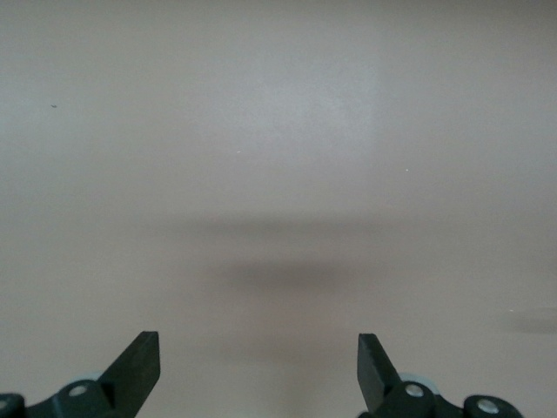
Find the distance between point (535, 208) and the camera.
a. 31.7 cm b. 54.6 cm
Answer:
b. 54.6 cm
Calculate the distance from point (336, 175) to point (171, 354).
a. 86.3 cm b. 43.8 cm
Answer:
b. 43.8 cm
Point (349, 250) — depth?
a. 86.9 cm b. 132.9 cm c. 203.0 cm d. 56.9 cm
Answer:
d. 56.9 cm
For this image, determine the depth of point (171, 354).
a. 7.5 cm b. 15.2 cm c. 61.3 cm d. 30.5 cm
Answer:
c. 61.3 cm
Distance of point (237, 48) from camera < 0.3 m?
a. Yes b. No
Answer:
b. No
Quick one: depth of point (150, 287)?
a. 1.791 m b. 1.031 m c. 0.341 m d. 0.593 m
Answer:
d. 0.593 m
